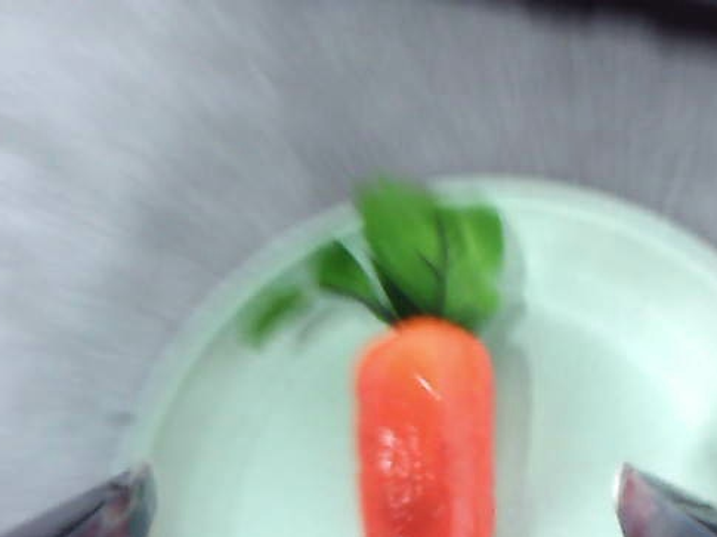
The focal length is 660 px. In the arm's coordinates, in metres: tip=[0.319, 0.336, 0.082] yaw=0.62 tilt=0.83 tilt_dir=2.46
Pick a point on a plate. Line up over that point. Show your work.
Plate: at (646, 385)
Spot straight below the gripper: (428, 515)
Gap right in the picture ≈ 0.057 m
Gap up in the picture ≈ 0.039 m
Picture right, in the arm's axes = (cos(yaw), sin(yaw)) = (cos(0.62), sin(0.62)) = (0.814, 0.581)
Picture up, in the arm's axes = (-sin(yaw), cos(yaw)) = (-0.581, 0.814)
Move = gap right × picture right + gap up × picture up = 0.057 × (0.814, 0.581) + 0.039 × (-0.581, 0.814) = (0.024, 0.065) m
New position = tip + move = (0.319, 0.336) + (0.024, 0.065) = (0.343, 0.401) m
Distance to move = √(0.024² + 0.065²) = 0.069 m
Lined up already (within 0.02 m)? 0.069 ≥ 0.02, so no
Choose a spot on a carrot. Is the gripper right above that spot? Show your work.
Carrot: at (422, 472)
Spot straight below the gripper: (428, 515)
Gap right in the picture ≈ -0.001 m
Gap up in the picture ≈ 0.011 m
Picture right, in the arm's axes = (cos(yaw), sin(yaw)) = (cos(0.62), sin(0.62)) = (0.814, 0.581)
Picture up, in the arm's axes = (-sin(yaw), cos(yaw)) = (-0.581, 0.814)
Move = gap right × picture right + gap up × picture up = -0.001 × (0.814, 0.581) + 0.011 × (-0.581, 0.814) = (-0.007, 0.008) m
New position = tip + move = (0.319, 0.336) + (-0.007, 0.008) = (0.312, 0.344) m
Distance to move = √((-0.007)² + 0.008²) = 0.011 m
Lined up (within 0.02 m)? 0.011 < 0.02, so yes
